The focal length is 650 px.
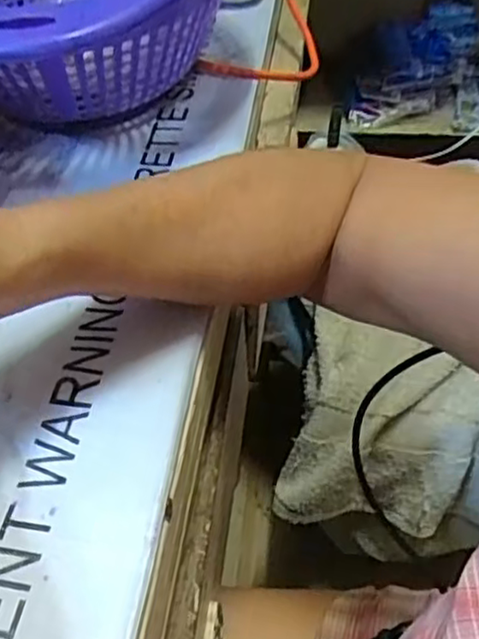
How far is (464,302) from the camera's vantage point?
28.2 centimetres

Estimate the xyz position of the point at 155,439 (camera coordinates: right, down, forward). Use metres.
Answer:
(-0.038, 0.054, 0.282)

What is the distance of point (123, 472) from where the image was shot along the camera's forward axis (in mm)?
268

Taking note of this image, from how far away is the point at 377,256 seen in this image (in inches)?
12.17

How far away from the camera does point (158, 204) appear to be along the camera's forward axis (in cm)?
27.9

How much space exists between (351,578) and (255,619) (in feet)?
2.093

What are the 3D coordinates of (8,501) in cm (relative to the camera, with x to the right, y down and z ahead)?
(-9.7, 7.7, 25.6)

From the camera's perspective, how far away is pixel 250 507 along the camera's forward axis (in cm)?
108.7

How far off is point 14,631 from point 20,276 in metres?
0.129

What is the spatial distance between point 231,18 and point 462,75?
576mm

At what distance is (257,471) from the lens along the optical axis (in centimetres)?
109.4

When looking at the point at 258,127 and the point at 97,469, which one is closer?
the point at 97,469

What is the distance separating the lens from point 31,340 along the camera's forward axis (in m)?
0.317

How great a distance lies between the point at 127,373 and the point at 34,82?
0.200 metres

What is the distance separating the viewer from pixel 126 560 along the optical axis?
23.9cm

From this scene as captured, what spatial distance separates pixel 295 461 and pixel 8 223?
0.580 meters

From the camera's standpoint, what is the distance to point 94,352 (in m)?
0.315

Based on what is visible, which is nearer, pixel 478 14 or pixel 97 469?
pixel 97 469

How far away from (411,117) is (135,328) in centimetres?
80.6

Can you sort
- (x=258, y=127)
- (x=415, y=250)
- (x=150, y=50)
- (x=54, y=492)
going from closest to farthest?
(x=54, y=492)
(x=415, y=250)
(x=150, y=50)
(x=258, y=127)

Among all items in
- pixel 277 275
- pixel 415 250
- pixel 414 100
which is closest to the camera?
pixel 415 250

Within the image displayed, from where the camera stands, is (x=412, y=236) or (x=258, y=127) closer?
(x=412, y=236)

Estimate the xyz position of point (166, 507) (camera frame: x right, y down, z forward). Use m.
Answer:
(-0.032, 0.081, 0.269)
